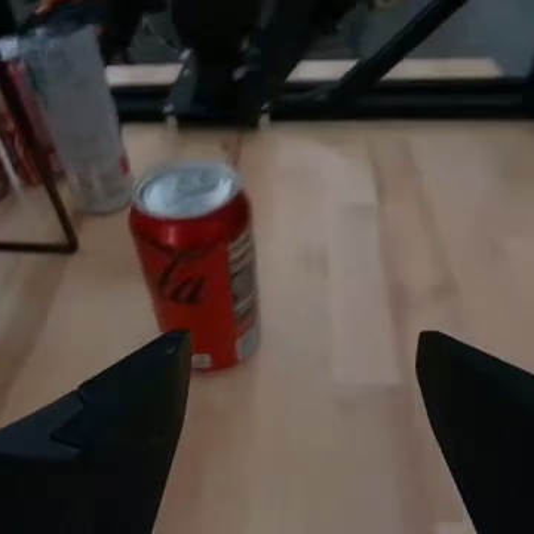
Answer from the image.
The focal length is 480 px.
**Question:** Determine the lateral and vertical displacement of the end effector required to align it with the red can near column 190, row 214 in the gripper's own frame.
**Answer:** left: 4.5 cm / up: 0.3 cm

**Question:** Would the gripper still be short of the red can near column 190, row 214 after advancing 30 cm in the direction it points? Yes or no?
**Answer:** no

